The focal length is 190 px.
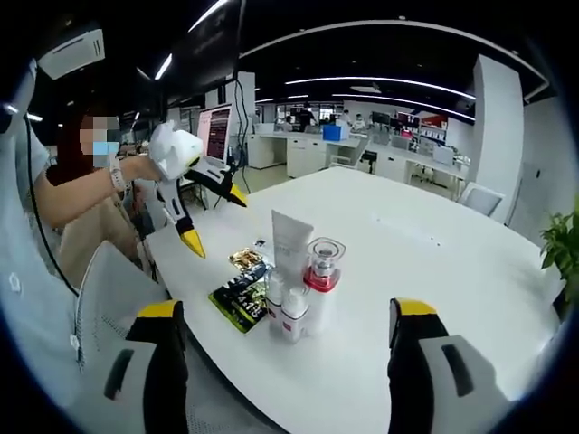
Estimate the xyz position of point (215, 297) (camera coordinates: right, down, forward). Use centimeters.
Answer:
(-13.7, 15.2, 32.4)

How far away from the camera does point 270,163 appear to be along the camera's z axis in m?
3.818

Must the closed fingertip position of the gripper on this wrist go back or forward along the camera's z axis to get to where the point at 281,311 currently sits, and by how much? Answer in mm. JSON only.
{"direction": "forward", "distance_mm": 94}

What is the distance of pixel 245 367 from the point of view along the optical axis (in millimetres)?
208

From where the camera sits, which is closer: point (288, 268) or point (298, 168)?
point (288, 268)

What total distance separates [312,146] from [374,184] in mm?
2036

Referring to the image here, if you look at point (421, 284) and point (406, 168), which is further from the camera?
point (406, 168)

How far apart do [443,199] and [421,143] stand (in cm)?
374.7

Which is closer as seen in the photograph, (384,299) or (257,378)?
(257,378)

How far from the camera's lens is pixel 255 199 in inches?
28.88

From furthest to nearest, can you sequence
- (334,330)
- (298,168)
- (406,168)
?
(298,168), (406,168), (334,330)

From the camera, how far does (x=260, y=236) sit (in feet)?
1.683

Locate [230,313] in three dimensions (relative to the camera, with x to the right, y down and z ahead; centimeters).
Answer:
(-10.0, 16.8, 29.4)

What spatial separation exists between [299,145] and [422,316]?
3.075 m

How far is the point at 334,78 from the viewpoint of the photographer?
3864mm

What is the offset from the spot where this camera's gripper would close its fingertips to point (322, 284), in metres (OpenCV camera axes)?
(0.028, 0.021, 0.077)

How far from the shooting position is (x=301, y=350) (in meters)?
0.237

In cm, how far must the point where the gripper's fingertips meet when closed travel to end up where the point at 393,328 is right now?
6.7

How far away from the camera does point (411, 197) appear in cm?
77.8

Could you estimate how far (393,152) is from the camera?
2249 mm

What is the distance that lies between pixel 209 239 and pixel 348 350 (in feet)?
1.423

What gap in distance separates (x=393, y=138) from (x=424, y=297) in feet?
12.415

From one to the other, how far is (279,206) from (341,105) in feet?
18.395

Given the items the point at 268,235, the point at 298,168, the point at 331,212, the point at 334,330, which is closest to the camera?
the point at 334,330

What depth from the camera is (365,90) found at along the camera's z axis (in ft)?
14.051

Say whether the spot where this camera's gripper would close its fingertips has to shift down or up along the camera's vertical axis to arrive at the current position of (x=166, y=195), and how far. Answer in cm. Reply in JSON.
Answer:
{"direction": "up", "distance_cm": 8.8}

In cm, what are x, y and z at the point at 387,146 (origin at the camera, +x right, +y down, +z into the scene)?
(172.3, -121.5, 280.9)
